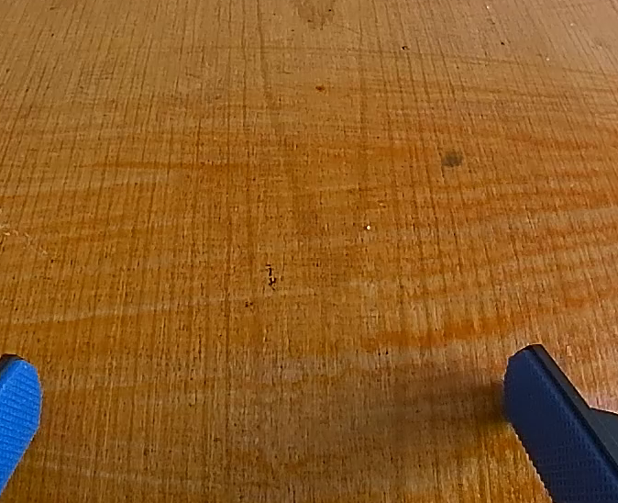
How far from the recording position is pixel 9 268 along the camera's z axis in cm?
11.7

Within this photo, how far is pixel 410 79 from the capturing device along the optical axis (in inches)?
6.05

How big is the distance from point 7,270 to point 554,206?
133 mm

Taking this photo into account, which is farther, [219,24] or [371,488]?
[219,24]

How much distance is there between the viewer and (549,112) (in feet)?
0.491

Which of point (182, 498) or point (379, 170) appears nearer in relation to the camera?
point (182, 498)

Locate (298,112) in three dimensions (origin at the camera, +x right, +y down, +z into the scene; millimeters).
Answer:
(-3, -36, 145)

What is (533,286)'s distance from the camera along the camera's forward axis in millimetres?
121

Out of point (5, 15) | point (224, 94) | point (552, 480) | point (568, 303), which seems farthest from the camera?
point (5, 15)

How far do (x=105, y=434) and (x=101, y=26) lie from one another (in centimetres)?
12.9

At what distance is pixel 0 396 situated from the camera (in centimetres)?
8.7

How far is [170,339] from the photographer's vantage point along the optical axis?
111 mm

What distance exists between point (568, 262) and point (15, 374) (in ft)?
0.397

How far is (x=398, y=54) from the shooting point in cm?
15.9

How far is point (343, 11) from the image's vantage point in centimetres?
17.0

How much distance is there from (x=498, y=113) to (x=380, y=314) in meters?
0.072

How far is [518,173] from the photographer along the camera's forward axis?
0.137 meters

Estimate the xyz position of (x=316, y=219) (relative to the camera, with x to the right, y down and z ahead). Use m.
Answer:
(0.002, -0.007, 0.128)

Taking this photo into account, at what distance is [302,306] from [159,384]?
3.3 cm

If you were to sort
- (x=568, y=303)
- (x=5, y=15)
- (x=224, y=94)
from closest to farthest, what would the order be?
(x=568, y=303) → (x=224, y=94) → (x=5, y=15)

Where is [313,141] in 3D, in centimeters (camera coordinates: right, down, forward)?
(0.1, -2.7, 14.0)

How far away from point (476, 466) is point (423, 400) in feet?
0.056
